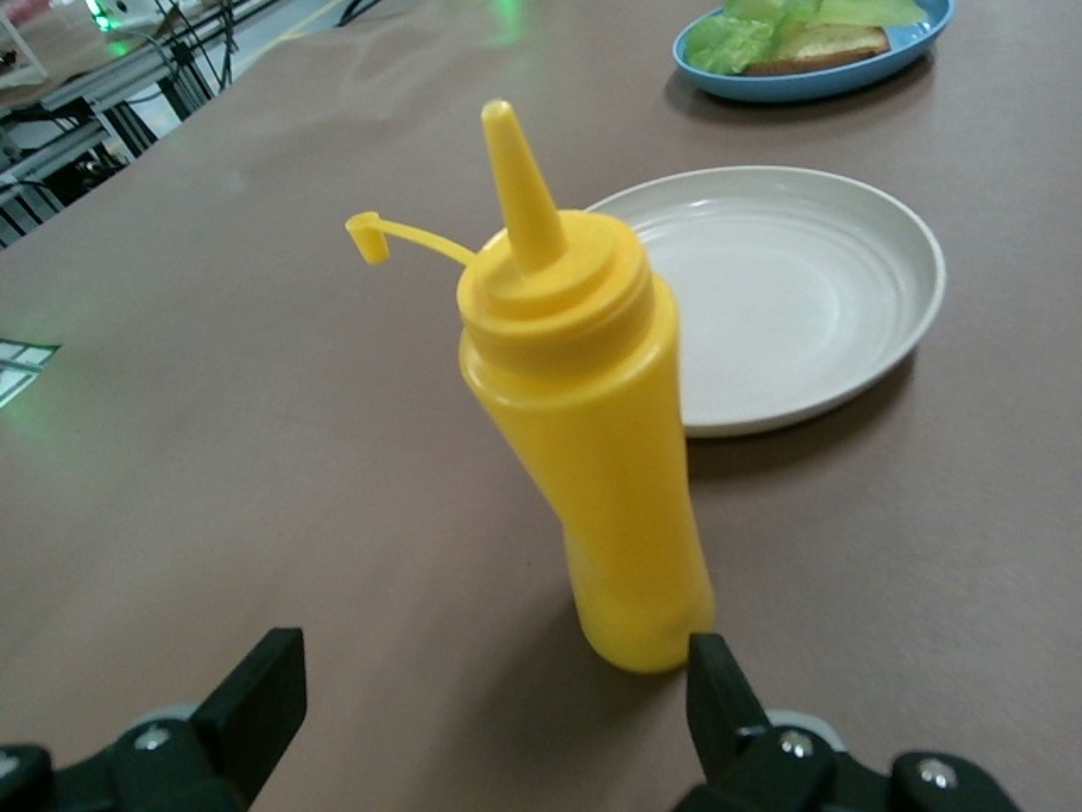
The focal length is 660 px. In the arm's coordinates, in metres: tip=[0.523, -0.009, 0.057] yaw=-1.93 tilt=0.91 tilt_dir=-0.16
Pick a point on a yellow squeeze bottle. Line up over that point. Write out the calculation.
Yellow squeeze bottle: at (568, 317)
Going straight down, the gripper lands at: (565, 735)
Offset right in the image ≈ 0.038 m
Offset up in the image ≈ 0.019 m
Image right, in the arm's axes = (cos(yaw), sin(yaw)) = (cos(-1.93), sin(-1.93)) = (-0.352, -0.936)
Image up, in the arm's axes = (-sin(yaw), cos(yaw)) = (0.936, -0.352)
Move = offset right × image right + offset up × image up = 0.038 × (-0.352, -0.936) + 0.019 × (0.936, -0.352) = (0.004, -0.042) m
Goal = tip + move = (0.523, -0.009) + (0.004, -0.042) = (0.527, -0.051) m
Distance to move = √(0.004² + (-0.042)²) = 0.042 m
Already lined up (within 0.02 m)? 0.042 ≥ 0.02, so no
